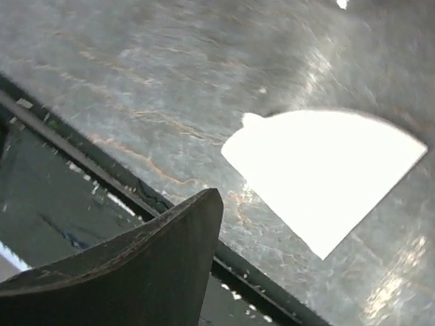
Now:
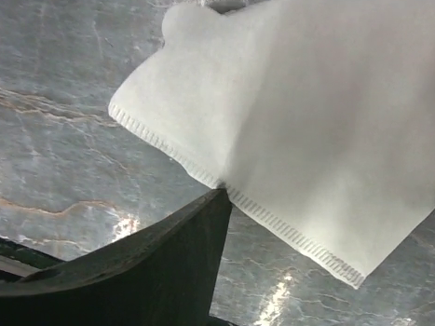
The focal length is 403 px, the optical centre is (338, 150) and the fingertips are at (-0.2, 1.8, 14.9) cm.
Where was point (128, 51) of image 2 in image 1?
[229, 113]
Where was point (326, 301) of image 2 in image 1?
[296, 256]
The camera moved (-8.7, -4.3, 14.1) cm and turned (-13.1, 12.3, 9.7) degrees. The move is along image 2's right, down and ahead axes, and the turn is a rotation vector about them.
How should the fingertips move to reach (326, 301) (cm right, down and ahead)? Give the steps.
Same point in image 1: (296, 256)
Lens distortion: small
With the camera's turn undone = (296, 256) rotated by (13.1, -12.3, -9.7) degrees = (220, 177)
Shift in y = 177 - 301 = -124 px
Pixels from centre = 177 - 150 = 27 px
Depth = (focal length * move down - pixels from centre * move ahead) / shift = (403 * (-4.3) - 27 * 14.1) / (-124) = (-1732.9 - 380.7) / (-124) = -2113.6 / (-124) = 17.0 cm
Right of the camera = (x - centre x) * depth / focal length = (326 - 338) * 17.0 / 403 = -0.5 cm
Down from the camera = (y - centre y) * depth / focal length = (301 - 150) * 17.0 / 403 = 6.4 cm
From the fingertips = (right, down, depth) - fingertips = (-0.5, 6.4, 17.0) - (-0.2, 1.8, 14.9) = (-0.3, 4.6, 2.1) cm
Between the fingers? no
